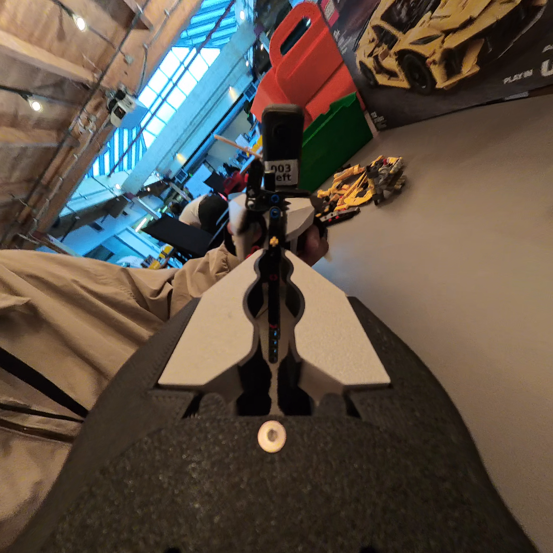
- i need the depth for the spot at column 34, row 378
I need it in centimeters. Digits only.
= 28.5
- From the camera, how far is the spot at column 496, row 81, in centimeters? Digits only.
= 28.5
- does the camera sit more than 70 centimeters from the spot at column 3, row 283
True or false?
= false
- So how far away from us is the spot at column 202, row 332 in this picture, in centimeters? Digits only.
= 7.9
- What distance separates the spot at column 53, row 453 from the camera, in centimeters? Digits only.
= 27.1
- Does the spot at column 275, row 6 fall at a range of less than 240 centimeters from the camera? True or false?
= false
